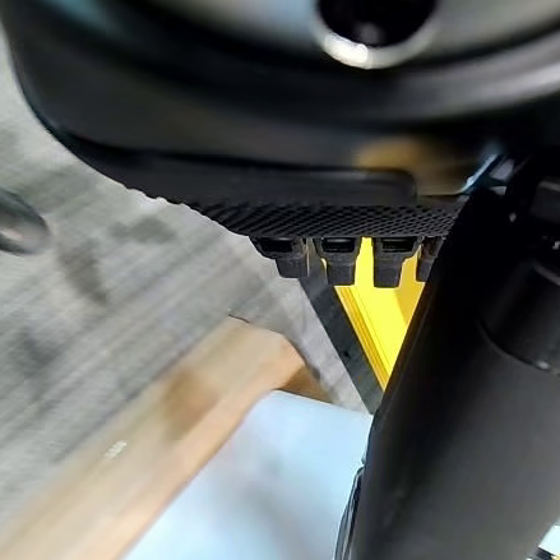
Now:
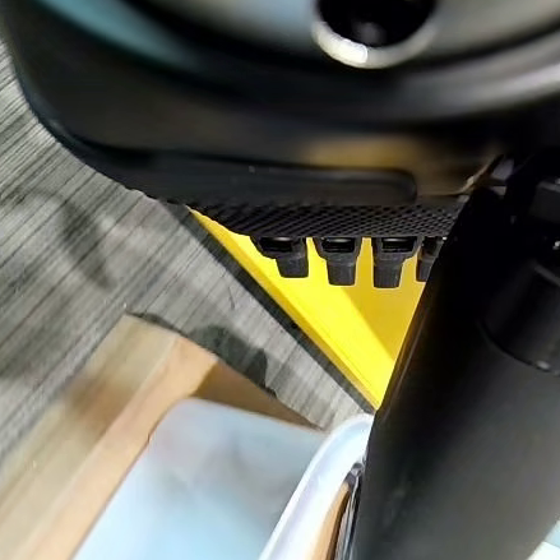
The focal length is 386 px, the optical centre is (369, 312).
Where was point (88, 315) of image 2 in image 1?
[200, 313]
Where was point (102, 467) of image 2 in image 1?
[202, 435]
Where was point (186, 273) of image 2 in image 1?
[274, 293]
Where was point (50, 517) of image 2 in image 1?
[155, 470]
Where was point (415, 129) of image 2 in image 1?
on the gripper
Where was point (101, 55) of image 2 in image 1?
on the gripper
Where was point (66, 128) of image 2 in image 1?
on the gripper
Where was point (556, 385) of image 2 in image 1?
on the gripper
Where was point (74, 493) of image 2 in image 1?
[177, 453]
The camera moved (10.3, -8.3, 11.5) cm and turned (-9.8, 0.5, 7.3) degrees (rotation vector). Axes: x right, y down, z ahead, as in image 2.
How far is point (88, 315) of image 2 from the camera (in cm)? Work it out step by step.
Same point in image 1: (200, 313)
Lens distortion: small
Corrected for the turn = (200, 313) rotated by (9.8, -0.5, -7.3) degrees = (192, 269)
Disparity in x = 192 - 88 = 104 px
Pixels from centre = 192 - 369 = -177 px
Depth = (focal length * move right - pixels from centre * move ahead) / disparity = (386 * 10.3 - (-177) * 11.5) / 104 = (3975.8 - (-2035.5)) / 104 = 6011.3 / 104 = 57.8 cm
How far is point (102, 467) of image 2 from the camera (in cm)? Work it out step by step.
Same point in image 1: (202, 435)
Lens distortion: small
Corrected for the turn = (202, 435) rotated by (9.8, -0.5, -7.3) degrees = (217, 385)
Disparity in x = 217 - 102 = 115 px
Pixels from centre = 217 - 369 = -152 px
Depth = (focal length * move right - pixels from centre * move ahead) / disparity = (386 * 10.3 - (-152) * 11.5) / 115 = (3975.8 - (-1748)) / 115 = 5723.8 / 115 = 49.8 cm
